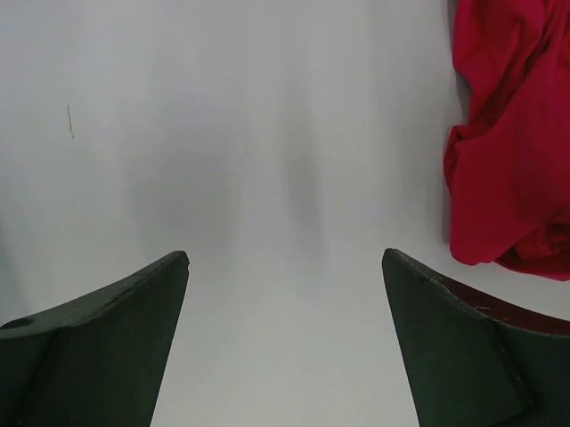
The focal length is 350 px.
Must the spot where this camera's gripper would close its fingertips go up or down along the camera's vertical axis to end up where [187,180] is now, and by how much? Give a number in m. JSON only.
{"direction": "up", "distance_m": 0.047}

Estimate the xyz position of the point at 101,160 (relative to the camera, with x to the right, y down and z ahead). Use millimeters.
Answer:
(-146, -44, 270)

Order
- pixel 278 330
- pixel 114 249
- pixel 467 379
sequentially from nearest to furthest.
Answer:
pixel 467 379
pixel 114 249
pixel 278 330

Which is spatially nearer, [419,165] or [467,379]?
[467,379]

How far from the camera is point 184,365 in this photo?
0.946ft

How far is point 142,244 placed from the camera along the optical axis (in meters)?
0.28

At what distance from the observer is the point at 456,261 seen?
1.052 feet

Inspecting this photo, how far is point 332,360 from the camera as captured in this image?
308 mm

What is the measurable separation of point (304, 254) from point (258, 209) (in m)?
0.06

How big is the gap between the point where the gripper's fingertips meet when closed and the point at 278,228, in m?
0.14

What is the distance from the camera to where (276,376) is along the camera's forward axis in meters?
0.30

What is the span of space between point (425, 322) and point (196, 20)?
0.28 meters

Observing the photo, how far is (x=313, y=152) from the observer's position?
296 millimetres

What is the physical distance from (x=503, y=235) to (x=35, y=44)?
397mm

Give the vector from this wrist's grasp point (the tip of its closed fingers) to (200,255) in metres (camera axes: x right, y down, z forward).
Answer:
(-0.070, 0.015, 0.136)

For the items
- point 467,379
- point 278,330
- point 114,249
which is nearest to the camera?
point 467,379

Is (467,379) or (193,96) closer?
(467,379)

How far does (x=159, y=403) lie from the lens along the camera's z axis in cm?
28.7

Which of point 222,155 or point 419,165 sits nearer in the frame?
point 222,155

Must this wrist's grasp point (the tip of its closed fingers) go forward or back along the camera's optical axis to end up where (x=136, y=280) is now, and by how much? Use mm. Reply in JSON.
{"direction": "back", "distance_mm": 43}

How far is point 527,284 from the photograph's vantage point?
0.33m

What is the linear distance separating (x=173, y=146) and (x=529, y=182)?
291 millimetres

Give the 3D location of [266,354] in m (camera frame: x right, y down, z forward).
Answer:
(-0.018, 0.119, 0.298)

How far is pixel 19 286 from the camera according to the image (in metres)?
0.27

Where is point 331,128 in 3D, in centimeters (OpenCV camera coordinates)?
(3.7, -7.5, 29.7)

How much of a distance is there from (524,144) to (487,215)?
6.4 centimetres

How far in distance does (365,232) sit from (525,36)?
21.2 cm
